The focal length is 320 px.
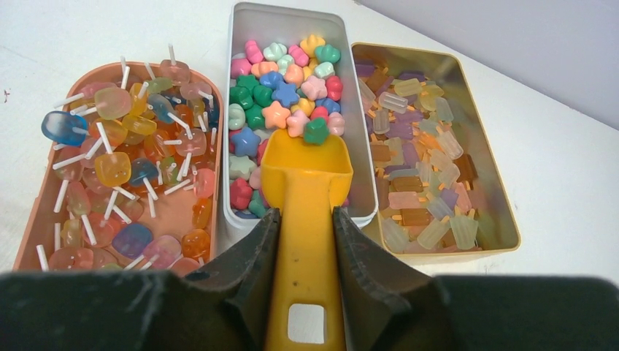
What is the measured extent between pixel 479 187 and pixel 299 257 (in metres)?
0.232

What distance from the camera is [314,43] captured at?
0.895 feet

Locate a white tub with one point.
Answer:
(233, 80)

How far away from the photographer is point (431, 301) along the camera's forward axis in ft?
0.123

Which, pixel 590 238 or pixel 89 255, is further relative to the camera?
pixel 590 238

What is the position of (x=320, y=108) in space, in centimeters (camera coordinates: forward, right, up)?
(26.4, 0.9, 5.8)

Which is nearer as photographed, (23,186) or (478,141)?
(23,186)

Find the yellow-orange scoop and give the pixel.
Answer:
[306,172]

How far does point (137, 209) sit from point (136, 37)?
0.577 ft

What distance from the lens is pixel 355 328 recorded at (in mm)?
77

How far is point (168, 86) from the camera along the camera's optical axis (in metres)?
0.222

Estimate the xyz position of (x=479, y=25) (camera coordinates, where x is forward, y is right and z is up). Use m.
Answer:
(0.354, 0.192, 0.173)

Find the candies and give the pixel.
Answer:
(286, 94)

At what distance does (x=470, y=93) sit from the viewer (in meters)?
0.286

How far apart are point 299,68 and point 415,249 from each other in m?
0.179

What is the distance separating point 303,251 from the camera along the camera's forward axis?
111 mm

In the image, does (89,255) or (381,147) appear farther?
(381,147)

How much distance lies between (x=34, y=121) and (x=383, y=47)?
11.54 inches

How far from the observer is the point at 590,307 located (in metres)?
0.031

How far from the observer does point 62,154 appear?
0.191 m
